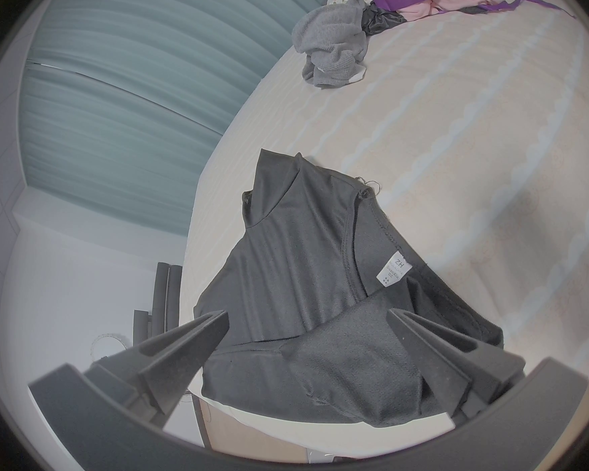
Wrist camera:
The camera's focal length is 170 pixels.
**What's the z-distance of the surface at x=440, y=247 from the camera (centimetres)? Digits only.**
12

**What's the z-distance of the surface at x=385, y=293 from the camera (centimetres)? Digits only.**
13

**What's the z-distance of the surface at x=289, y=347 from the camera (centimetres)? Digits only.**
19

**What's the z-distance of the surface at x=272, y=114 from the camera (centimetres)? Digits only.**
46

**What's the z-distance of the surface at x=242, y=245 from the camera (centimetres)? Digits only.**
34

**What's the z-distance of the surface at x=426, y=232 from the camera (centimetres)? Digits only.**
13

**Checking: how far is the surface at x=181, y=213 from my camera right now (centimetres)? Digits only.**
213

